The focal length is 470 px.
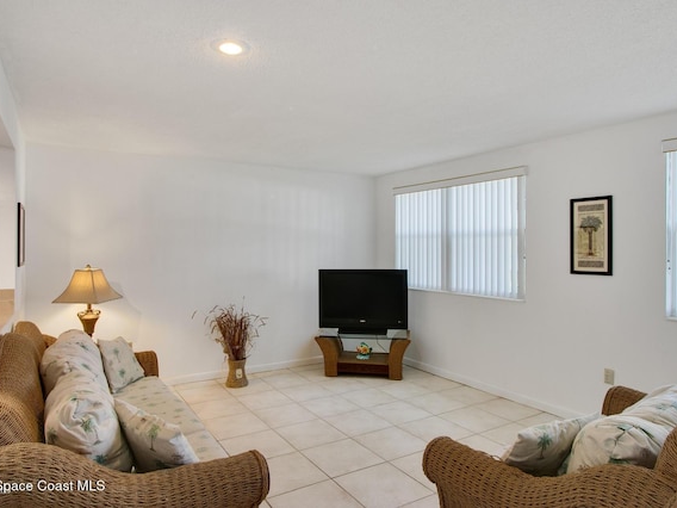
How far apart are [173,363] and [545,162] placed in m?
4.02

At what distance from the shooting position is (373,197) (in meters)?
6.13

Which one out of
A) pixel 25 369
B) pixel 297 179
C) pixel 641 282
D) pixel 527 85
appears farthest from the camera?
pixel 297 179

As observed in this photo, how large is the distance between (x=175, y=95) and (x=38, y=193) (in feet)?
7.17

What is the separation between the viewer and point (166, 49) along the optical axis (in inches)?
85.8

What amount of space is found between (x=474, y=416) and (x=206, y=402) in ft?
7.73

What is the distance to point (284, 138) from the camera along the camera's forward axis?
3.99m

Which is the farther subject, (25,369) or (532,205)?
(532,205)

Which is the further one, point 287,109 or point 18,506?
point 287,109

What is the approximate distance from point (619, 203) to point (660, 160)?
391mm

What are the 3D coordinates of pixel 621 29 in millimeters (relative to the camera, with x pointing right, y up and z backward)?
(1198, 952, -2004)

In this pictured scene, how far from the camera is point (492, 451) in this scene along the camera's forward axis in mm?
3268

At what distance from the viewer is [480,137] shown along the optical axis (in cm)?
396

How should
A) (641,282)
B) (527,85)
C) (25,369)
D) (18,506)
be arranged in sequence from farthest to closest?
(641,282)
(527,85)
(25,369)
(18,506)

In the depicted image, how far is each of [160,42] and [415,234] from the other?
389 cm

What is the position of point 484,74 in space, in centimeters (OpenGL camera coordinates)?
(78, 96, -252)

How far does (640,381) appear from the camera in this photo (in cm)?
342

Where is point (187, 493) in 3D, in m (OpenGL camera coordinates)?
(-0.50, -0.79, -1.54)

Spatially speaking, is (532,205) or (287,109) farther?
(532,205)

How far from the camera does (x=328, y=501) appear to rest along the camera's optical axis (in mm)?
2580

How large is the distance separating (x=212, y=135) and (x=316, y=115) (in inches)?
41.6

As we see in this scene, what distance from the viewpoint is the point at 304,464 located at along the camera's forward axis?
303 centimetres

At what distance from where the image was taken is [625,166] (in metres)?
3.50
